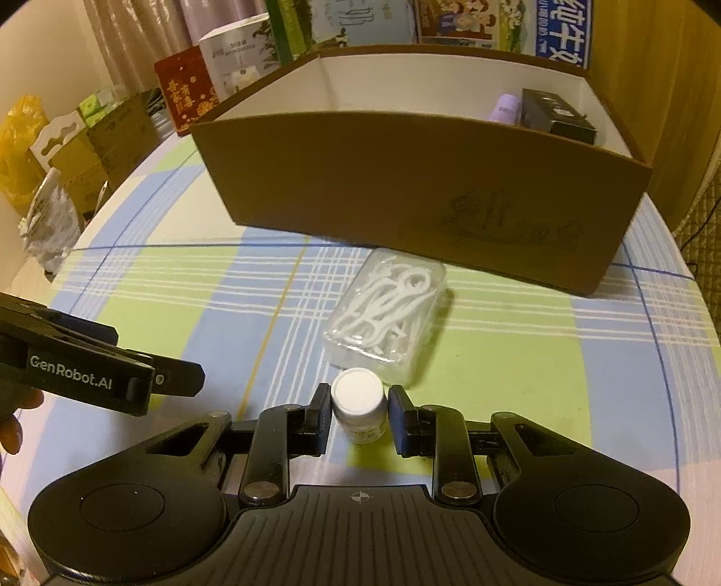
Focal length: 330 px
distance camera to the brown cardboard box at (405, 189) - 21 centimetres
small white-capped bottle (x, y) - (359, 404)
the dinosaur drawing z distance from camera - can't see any dinosaur drawing
depth at the black carton - 21 centimetres
the purple bottle camera distance - 30 centimetres
